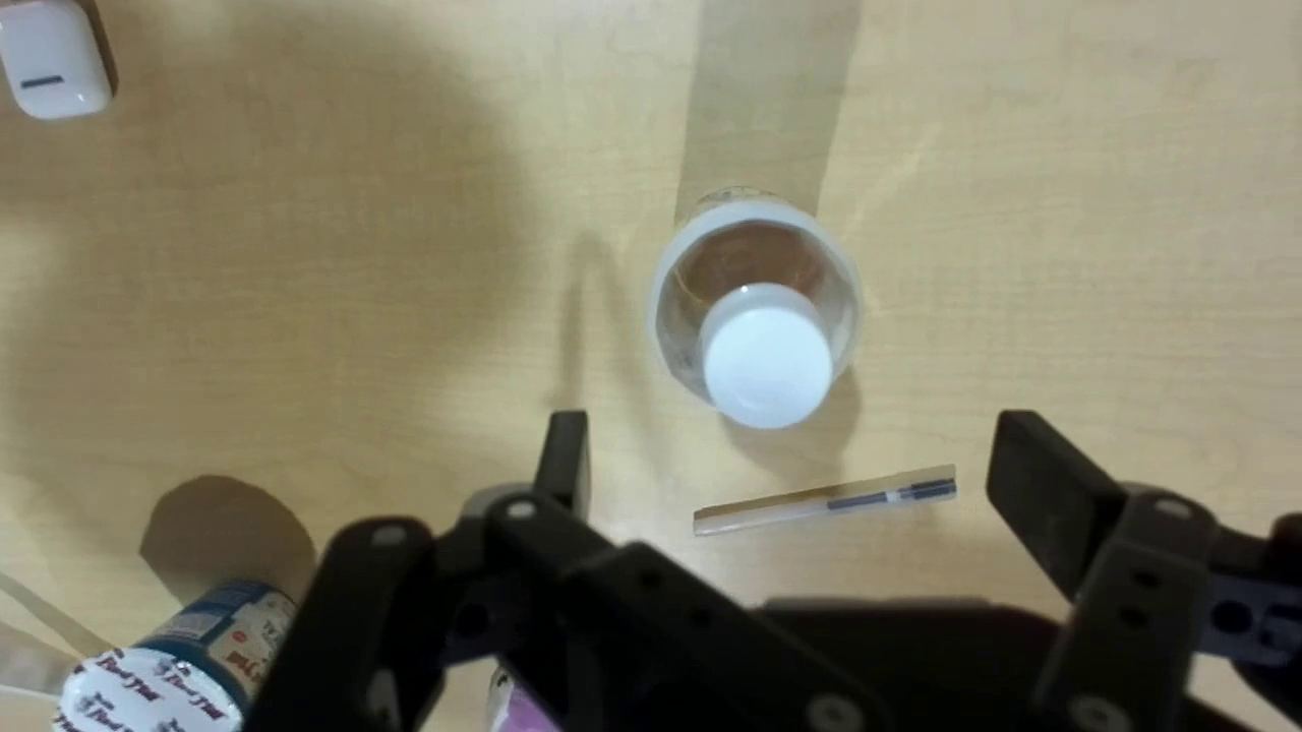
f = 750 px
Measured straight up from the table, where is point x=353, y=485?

0.000m

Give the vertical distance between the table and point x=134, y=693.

0.088m

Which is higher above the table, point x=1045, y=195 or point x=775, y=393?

Point x=775, y=393

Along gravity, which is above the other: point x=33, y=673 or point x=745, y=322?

Point x=745, y=322

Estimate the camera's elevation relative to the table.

0.376m

